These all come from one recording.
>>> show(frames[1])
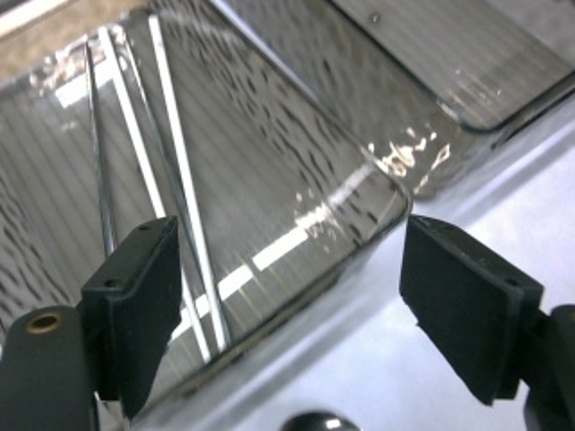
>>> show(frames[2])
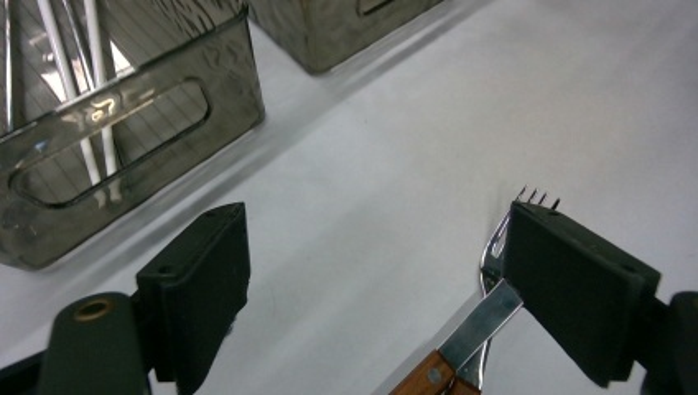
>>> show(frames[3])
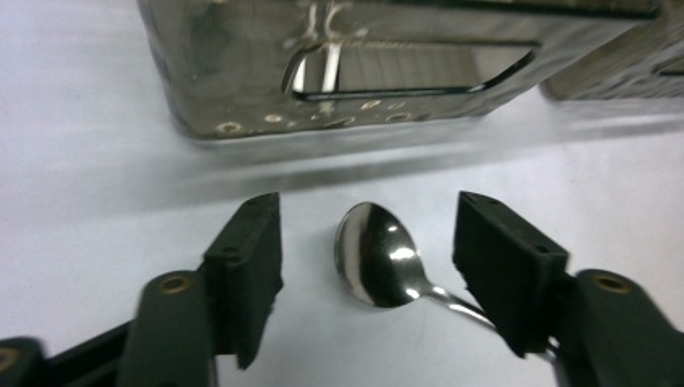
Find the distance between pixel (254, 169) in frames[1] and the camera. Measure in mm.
241
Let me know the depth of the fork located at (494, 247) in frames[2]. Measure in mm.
195
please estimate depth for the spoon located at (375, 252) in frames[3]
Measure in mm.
112
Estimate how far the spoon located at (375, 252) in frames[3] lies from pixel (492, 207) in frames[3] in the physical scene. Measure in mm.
39
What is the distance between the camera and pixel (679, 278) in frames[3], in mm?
198
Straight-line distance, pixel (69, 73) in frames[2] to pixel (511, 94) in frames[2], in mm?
291
